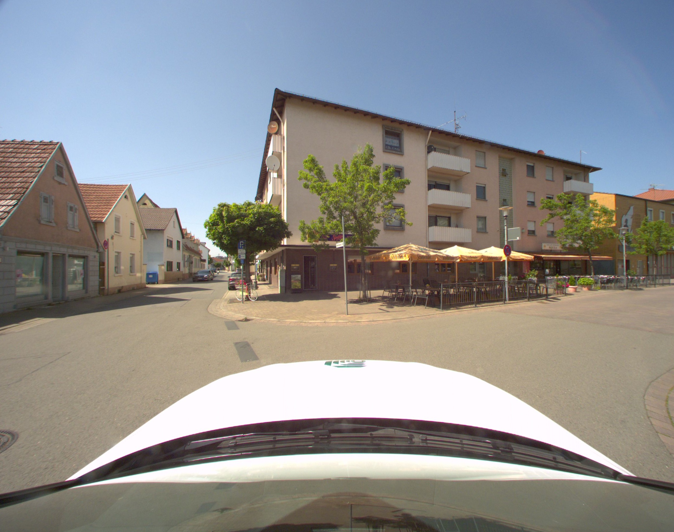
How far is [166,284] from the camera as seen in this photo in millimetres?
27245

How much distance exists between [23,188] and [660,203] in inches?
2366

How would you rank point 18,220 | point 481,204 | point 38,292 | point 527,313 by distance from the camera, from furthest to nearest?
point 481,204 > point 38,292 > point 18,220 > point 527,313

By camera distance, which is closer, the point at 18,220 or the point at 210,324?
the point at 210,324

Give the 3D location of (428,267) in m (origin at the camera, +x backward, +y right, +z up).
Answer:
(-19.42, 6.69, -0.21)

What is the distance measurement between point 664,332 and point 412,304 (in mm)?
6819

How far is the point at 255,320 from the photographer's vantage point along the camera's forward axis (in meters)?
8.64

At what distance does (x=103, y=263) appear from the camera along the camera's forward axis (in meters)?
15.7

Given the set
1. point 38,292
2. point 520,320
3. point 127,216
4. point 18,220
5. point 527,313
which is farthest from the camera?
point 127,216

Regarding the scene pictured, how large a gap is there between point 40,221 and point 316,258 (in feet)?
41.6

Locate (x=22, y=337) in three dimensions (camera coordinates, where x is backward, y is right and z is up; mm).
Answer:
(-6425, -8142, -1837)

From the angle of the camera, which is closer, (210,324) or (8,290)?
(210,324)

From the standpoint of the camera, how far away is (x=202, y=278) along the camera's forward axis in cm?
3210

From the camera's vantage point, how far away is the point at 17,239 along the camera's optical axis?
9.69m

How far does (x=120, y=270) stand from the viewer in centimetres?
1788

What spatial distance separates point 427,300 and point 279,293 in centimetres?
849

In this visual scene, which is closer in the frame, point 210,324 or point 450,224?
point 210,324

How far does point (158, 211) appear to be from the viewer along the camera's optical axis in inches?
1202

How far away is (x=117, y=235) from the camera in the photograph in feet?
57.0

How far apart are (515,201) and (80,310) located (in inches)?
1225

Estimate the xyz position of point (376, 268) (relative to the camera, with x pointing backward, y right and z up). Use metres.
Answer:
(-17.90, 2.47, -0.29)

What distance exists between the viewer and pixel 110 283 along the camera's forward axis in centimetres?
1649

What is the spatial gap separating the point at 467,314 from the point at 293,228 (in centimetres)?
1095
